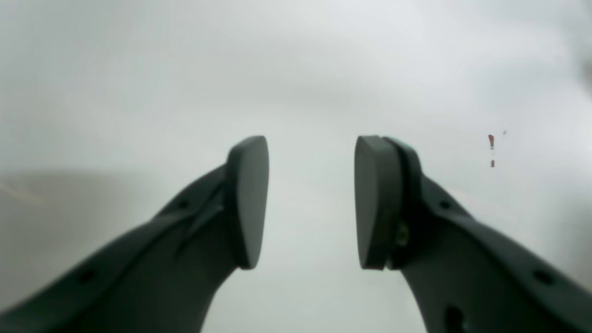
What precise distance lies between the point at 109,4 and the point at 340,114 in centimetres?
17.9

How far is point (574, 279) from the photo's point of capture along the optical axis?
0.202m

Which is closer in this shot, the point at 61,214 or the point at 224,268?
the point at 224,268

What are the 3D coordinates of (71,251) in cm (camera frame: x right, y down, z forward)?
(-15.7, 6.0, 22.7)

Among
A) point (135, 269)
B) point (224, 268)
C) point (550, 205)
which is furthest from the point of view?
point (550, 205)

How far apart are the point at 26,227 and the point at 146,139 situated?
106 mm

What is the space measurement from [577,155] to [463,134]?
3.31 inches

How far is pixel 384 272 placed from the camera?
21.1 centimetres

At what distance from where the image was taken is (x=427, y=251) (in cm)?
8.1

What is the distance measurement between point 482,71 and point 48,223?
324mm

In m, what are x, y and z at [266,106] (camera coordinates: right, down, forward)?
(-0.020, -0.042, 0.219)

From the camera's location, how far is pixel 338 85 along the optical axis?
0.216 meters

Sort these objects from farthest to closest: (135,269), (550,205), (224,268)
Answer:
(550,205) → (224,268) → (135,269)

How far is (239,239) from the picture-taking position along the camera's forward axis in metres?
0.092

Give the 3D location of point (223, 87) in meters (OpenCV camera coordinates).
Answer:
(-0.050, -0.055, 0.222)

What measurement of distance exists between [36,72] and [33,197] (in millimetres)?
89

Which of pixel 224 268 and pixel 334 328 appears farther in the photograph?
pixel 334 328

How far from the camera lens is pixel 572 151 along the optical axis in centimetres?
20.4

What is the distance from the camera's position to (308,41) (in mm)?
218

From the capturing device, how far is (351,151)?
0.215m

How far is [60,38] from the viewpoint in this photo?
23.1 cm

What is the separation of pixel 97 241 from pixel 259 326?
128 mm

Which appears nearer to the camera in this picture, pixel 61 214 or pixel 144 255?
pixel 144 255
